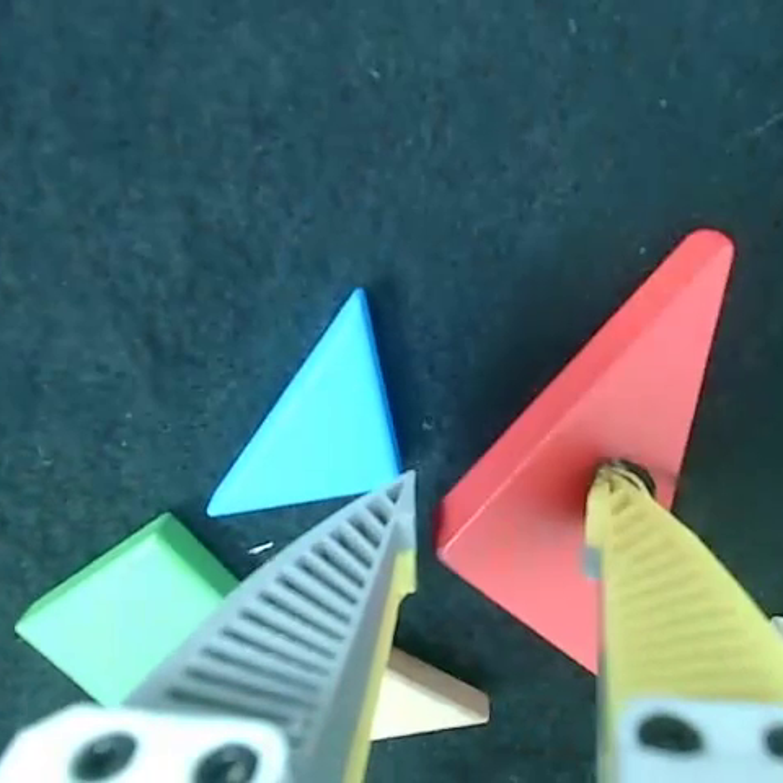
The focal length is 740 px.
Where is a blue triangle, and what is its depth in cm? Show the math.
Location: (314, 424)
Edge pixels: (279, 398), (395, 477)
Apparent size = √((395 - 279)² + (477 - 398)²) = 140 px
True size ≈ 2.3 cm
Depth = focal length × true size / apparent size = 740 × 2.3 / 140 = 12.2 cm
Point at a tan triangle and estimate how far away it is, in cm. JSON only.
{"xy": [434, 705], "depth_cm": 13.6}
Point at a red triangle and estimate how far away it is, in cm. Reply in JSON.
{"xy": [630, 393], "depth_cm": 11.5}
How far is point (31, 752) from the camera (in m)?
0.069
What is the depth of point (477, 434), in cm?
12.1
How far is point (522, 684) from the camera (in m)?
0.144
